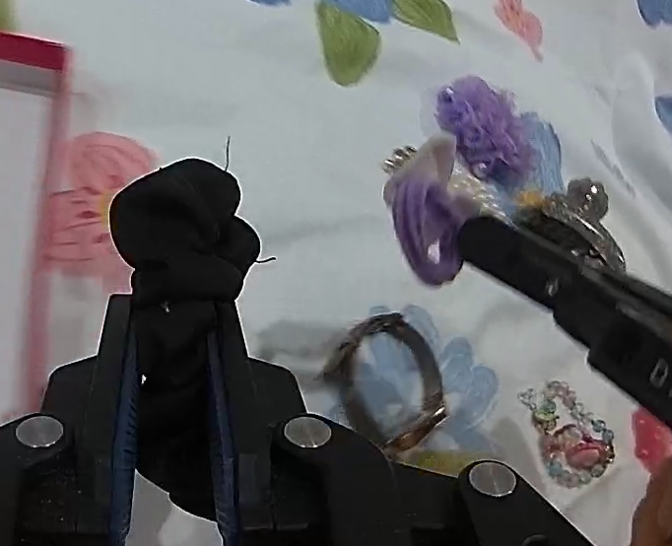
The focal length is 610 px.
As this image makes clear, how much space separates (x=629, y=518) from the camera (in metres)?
0.336

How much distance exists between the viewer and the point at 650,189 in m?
0.616

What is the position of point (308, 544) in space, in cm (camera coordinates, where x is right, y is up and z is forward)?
(-0.2, -3.6, 7.6)

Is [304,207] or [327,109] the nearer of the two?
[304,207]

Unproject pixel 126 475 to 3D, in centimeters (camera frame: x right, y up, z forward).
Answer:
(-2.8, -3.0, 8.0)

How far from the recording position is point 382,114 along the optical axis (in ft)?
1.164

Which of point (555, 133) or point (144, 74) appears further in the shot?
point (555, 133)

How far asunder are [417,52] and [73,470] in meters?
0.384

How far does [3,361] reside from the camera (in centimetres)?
18.2

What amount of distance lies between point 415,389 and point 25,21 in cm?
24.9

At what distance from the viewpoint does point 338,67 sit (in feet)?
1.117

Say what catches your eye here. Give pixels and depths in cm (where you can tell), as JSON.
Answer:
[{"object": "metal bangle", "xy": [385, 372]}, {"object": "black scrunchie", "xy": [188, 234], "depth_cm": 12.0}, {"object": "pastel bead bracelet", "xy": [572, 436]}]

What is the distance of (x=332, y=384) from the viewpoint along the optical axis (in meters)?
0.258

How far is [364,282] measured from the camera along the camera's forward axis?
0.955 ft

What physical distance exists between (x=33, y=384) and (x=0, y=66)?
13.5cm

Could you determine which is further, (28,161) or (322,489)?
(28,161)

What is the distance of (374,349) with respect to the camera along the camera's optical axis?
280 mm

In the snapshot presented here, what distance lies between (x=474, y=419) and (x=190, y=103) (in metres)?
0.210
